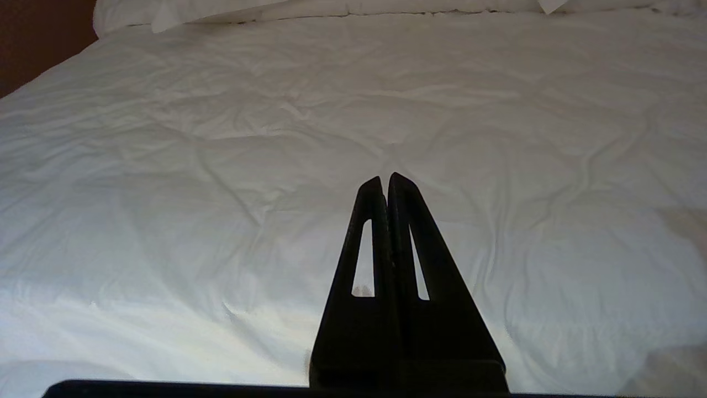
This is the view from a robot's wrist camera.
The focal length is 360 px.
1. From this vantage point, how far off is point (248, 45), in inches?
Approx. 36.0 inches.
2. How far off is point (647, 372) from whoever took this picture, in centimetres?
Approx. 36.8 centimetres.
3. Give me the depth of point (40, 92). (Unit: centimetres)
Approx. 74.6 centimetres.
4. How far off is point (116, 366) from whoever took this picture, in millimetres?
Approx. 442 millimetres.
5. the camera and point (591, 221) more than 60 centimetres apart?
No.
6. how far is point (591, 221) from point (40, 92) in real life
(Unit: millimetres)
Approx. 1039 millimetres.
